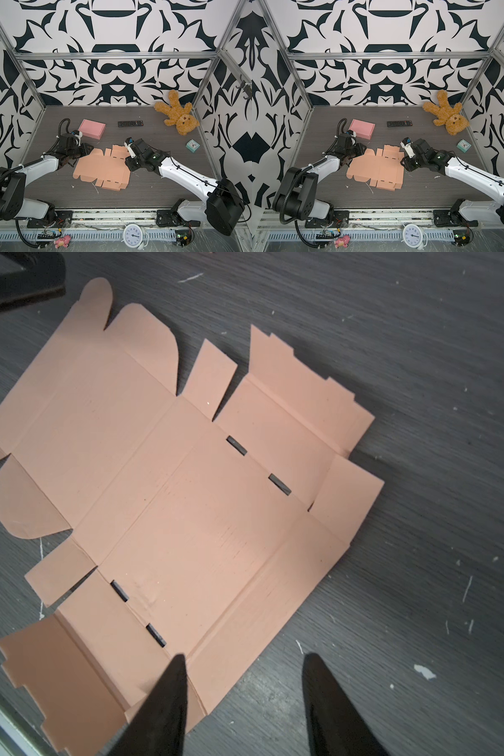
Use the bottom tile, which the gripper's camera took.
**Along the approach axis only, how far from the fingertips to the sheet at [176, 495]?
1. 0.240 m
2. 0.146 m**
2

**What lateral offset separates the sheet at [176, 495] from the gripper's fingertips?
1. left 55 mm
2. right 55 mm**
1

